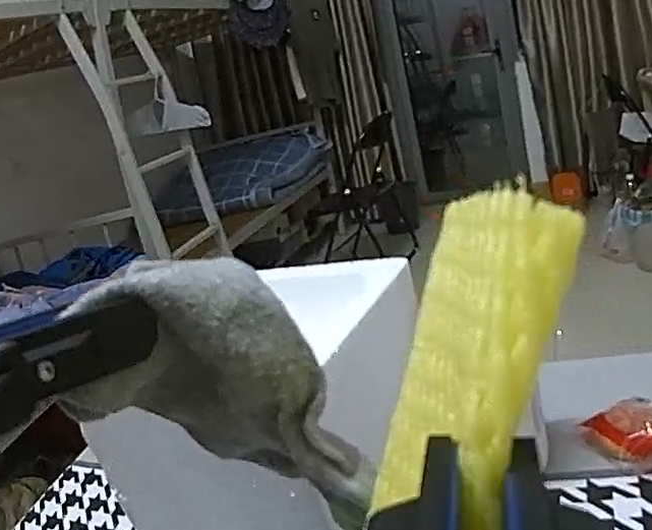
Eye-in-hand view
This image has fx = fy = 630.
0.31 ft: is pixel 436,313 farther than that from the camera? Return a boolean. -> true
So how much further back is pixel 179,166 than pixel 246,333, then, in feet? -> 11.3
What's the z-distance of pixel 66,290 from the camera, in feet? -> 6.2
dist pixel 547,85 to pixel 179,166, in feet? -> 7.3
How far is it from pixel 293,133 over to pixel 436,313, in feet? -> 12.4
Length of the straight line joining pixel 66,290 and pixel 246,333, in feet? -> 6.3
